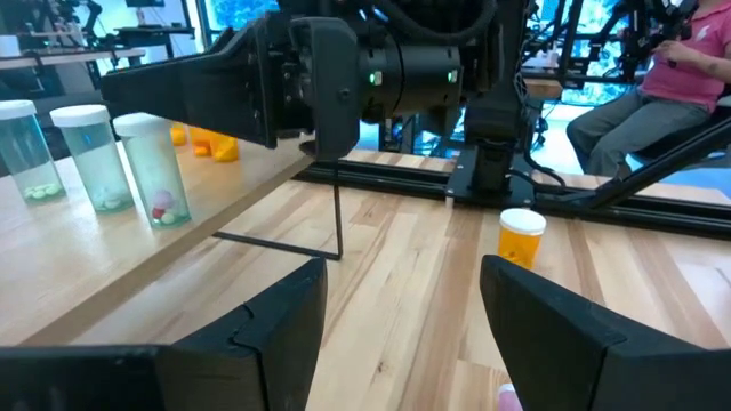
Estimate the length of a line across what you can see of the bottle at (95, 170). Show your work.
True size ~ 6.3 cm
Opposite edges: (77, 107), (107, 211)
Apparent size = sqrt((107 - 77)**2 + (211 - 107)**2) = 108 px
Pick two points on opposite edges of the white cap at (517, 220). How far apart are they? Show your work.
True size ~ 4.6 cm
Opposite edges: (501, 219), (546, 224)
Apparent size = sqrt((546 - 501)**2 + (224 - 219)**2) = 45 px
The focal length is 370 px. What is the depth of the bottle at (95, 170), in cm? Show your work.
Depth = focal length * true size / apparent size = 370 * 6.3 / 108 = 21.6 cm
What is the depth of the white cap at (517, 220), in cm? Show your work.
Depth = focal length * true size / apparent size = 370 * 4.6 / 45 = 37.8 cm
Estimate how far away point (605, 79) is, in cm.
187.0
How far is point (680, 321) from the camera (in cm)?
34.5
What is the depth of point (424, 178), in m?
0.614
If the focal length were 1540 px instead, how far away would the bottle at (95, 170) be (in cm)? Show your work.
Depth = focal length * true size / apparent size = 1540 * 6.3 / 108 = 89.8 cm
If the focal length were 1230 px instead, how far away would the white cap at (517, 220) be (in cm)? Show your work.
Depth = focal length * true size / apparent size = 1230 * 4.6 / 45 = 125.7 cm
